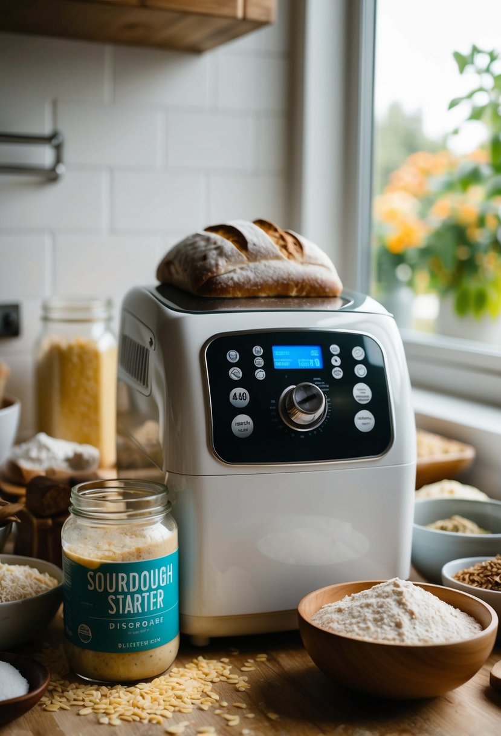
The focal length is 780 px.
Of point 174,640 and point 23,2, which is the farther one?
point 23,2

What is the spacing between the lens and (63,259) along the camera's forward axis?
1442mm

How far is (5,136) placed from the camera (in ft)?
4.32

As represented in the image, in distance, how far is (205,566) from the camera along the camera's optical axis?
81 centimetres

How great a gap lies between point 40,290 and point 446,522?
831 millimetres

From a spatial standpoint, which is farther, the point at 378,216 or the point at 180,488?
the point at 378,216

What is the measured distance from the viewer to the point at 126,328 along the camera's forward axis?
1077 millimetres

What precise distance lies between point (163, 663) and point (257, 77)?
1.18 metres

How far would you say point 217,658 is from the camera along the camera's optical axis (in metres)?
0.83

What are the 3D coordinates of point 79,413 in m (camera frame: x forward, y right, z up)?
(1.30, -0.29, -0.08)

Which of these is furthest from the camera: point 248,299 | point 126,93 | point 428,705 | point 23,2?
point 126,93

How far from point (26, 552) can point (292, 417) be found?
1.35 ft

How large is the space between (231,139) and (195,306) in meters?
0.78

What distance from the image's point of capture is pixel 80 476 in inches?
42.1

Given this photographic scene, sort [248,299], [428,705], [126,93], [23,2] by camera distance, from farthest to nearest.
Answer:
[126,93], [23,2], [248,299], [428,705]

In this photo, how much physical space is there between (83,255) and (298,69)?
0.58 meters

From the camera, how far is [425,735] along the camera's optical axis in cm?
68

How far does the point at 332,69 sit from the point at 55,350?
0.83 meters

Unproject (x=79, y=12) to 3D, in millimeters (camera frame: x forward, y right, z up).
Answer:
(1224, -268, 557)

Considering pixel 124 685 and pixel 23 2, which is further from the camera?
pixel 23 2

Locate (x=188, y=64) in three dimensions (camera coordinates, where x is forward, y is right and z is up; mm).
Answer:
(1498, -119, 582)

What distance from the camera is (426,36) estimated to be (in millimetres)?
1529

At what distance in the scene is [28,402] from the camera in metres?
1.45
